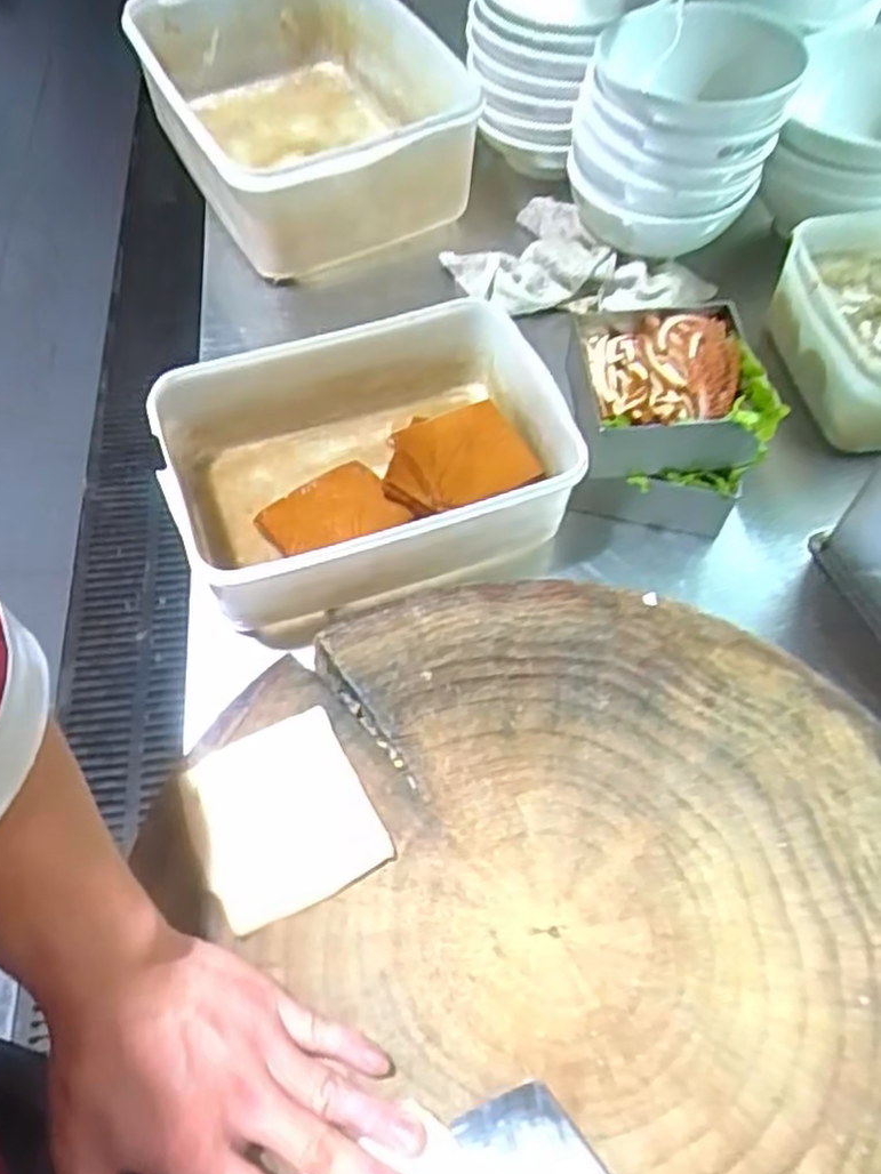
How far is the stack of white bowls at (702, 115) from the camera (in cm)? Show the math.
Opposite edges: (722, 3), (624, 253)
Real size ≈ 24.2 cm
Size in pixels = √((722 - 624)² + (253 - 3)²) = 269 px
Focal length ≈ 860 px
Distance from the camera = focal length × real size / size in pixels = 860 × 24.2 / 269 = 77.4 cm
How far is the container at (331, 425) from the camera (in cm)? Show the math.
Opposite edges: (172, 522), (562, 397)
Real size ≈ 32.0 cm
Size in pixels = √((562 - 172)² + (522 - 397)²) = 410 px
Distance from the camera = focal length × real size / size in pixels = 860 × 32.0 / 410 = 67.1 cm
